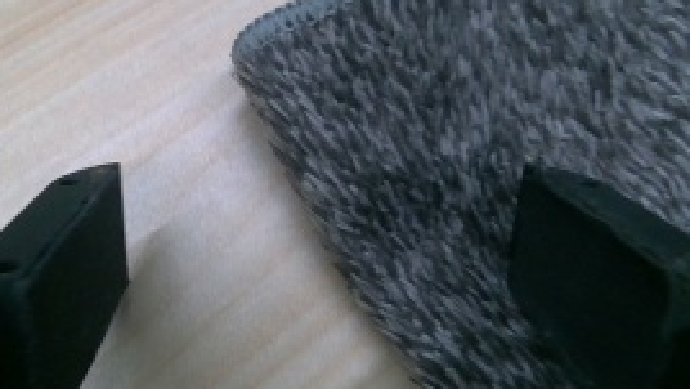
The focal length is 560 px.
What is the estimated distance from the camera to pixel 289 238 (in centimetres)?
11.1

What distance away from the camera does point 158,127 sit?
0.116 metres

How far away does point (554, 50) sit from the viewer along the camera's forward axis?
0.113 meters

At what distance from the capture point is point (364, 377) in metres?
0.103

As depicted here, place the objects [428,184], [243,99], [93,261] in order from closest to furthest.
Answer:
[93,261] → [428,184] → [243,99]

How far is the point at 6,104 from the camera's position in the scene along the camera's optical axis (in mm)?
115

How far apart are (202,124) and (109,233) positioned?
0.043 meters

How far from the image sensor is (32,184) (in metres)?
0.109

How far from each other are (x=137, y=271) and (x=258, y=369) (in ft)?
0.098

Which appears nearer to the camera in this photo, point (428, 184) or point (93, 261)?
point (93, 261)

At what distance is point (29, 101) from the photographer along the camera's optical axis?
0.380ft

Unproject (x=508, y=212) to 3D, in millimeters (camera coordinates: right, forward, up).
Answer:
(27, 100, -3)

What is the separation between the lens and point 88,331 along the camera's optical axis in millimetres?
74

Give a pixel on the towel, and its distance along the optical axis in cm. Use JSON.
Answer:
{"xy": [549, 57], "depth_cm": 11.2}

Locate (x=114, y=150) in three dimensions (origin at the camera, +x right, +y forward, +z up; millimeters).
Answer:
(-49, 114, 9)

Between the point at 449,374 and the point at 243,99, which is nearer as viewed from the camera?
the point at 449,374
